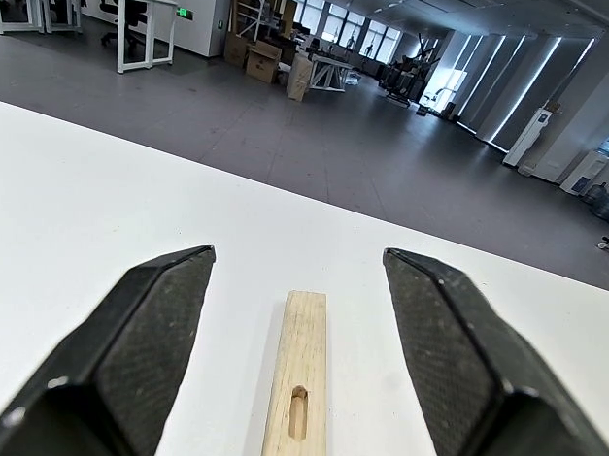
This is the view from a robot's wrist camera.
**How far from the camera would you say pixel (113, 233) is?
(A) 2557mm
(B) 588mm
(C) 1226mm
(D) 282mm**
D

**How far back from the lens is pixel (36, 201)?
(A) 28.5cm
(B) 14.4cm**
A

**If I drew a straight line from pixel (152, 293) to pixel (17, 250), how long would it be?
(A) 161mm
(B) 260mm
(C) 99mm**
B

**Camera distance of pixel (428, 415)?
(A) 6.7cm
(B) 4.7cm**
A

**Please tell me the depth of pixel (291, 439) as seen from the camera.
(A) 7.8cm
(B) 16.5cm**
B

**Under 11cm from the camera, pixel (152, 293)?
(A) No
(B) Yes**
B

